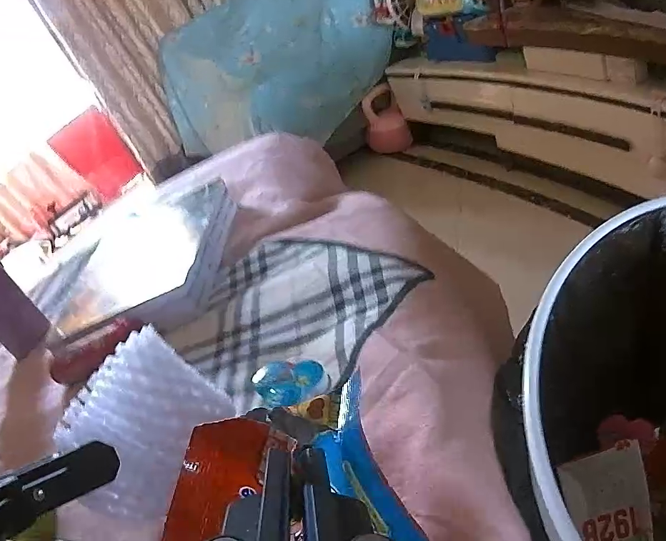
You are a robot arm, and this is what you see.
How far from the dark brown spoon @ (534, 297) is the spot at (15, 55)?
No dark brown spoon visible.
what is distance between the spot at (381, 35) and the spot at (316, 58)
0.2 metres.
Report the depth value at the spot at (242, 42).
1.4 metres.
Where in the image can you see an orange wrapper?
(213, 482)
